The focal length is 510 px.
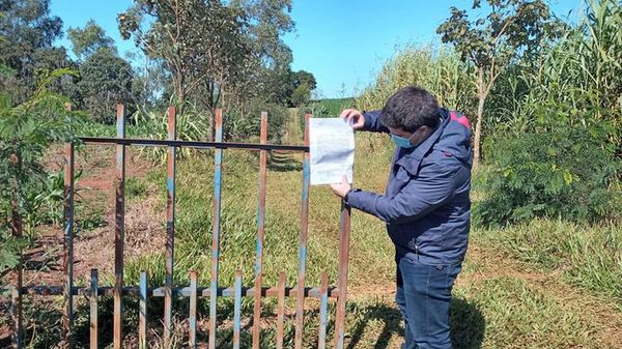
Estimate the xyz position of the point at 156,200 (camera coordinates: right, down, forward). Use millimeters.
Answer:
(-1963, 328, 6406)

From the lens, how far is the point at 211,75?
12.6m

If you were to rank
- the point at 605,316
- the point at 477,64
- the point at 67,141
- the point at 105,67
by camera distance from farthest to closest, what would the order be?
the point at 105,67 > the point at 477,64 > the point at 605,316 > the point at 67,141

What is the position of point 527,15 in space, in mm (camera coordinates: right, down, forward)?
(3942, -2912, 9227)

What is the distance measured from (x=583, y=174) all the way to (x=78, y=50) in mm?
52890

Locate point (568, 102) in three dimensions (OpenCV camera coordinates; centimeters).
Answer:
(381, -107, 748)

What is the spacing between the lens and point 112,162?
913 cm

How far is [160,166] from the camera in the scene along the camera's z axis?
9.09 meters

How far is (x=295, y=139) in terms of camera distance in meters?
25.6

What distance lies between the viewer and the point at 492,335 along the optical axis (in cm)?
359

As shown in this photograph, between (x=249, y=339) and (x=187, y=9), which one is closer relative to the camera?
(x=249, y=339)

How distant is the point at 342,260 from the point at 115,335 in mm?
1273

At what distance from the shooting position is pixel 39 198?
468cm

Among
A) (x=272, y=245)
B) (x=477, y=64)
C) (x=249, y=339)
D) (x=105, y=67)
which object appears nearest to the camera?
(x=249, y=339)

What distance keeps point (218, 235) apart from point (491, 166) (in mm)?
4703

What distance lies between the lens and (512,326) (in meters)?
3.70

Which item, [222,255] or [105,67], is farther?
[105,67]

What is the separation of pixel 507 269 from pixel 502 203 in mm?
1147

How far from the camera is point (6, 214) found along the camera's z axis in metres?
2.50

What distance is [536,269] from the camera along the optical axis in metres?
4.87

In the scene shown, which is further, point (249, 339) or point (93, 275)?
point (249, 339)

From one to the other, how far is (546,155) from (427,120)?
3809 mm

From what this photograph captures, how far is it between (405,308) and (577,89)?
5.61 meters
